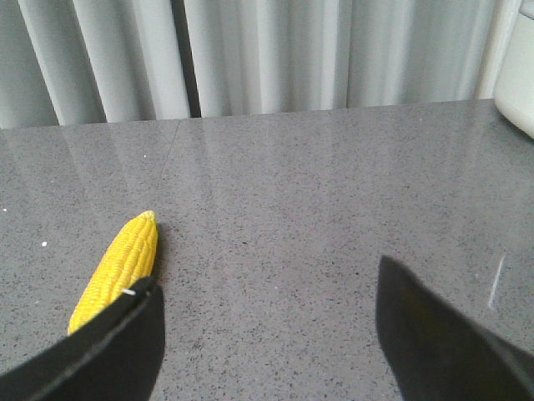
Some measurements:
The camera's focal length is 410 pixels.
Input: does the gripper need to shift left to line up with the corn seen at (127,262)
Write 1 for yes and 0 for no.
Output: 1
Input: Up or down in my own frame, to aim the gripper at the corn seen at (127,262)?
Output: down
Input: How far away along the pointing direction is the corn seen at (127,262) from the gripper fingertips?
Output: 0.23 meters
